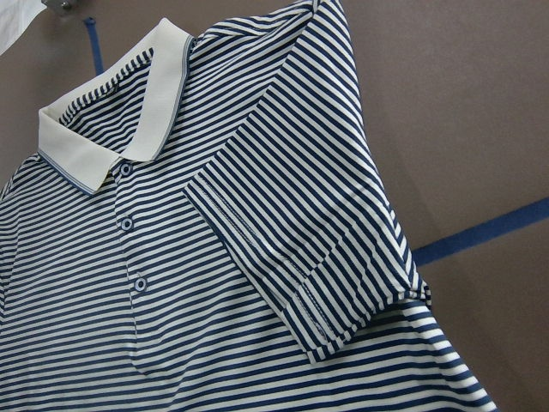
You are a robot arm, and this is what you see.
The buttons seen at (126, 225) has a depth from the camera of 328 millimetres.
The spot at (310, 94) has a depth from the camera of 271 millimetres.
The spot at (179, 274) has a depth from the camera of 303 millimetres.
